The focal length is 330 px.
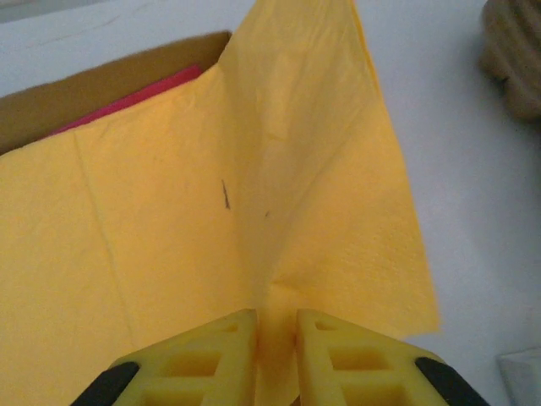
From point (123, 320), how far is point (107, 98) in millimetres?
139

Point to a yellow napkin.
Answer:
(254, 194)

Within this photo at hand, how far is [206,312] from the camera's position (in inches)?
7.38

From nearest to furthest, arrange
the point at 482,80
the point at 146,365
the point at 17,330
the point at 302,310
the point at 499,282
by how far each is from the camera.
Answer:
the point at 146,365 < the point at 302,310 < the point at 17,330 < the point at 499,282 < the point at 482,80

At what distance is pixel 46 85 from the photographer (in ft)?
0.625

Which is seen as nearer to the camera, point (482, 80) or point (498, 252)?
point (498, 252)

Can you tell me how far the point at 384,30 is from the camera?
27.5 centimetres

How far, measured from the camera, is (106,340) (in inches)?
7.24

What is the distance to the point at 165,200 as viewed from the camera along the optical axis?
0.207 m

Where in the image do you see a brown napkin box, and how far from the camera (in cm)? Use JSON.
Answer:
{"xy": [102, 85], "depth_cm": 20.5}

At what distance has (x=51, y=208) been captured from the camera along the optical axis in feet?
0.671

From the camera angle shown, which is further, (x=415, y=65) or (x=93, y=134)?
(x=415, y=65)

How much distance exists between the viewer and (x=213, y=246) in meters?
0.198

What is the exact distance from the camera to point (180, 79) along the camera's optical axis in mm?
222

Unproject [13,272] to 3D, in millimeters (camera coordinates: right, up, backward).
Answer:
(-152, -41, -194)

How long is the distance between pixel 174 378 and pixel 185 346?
12 millimetres

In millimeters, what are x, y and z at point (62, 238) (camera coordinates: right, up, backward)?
(-126, -22, -200)

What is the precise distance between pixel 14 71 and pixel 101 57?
0.068 meters

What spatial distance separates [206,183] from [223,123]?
0.130 feet
